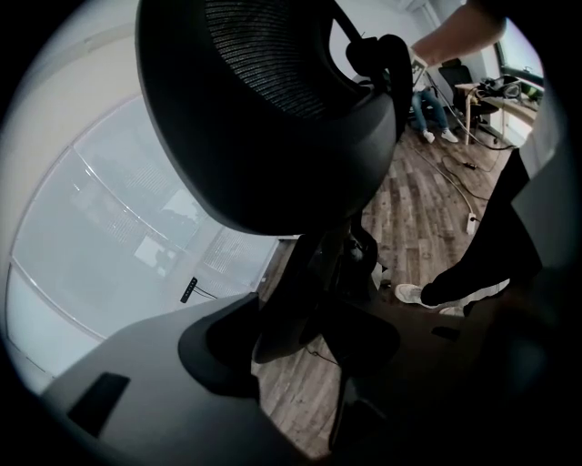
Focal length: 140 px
Question: distance from the surface at column 252, row 288 to the surface at column 405, row 236, in m? Number only.
Answer: 1.6

Question: So how far is the surface at column 235, row 258 from the surface at column 391, row 175, in m? Number only.
Answer: 2.0

Question: Can you tell how far the surface at column 405, row 236 is from the camera, in m? Number only.
Answer: 0.9

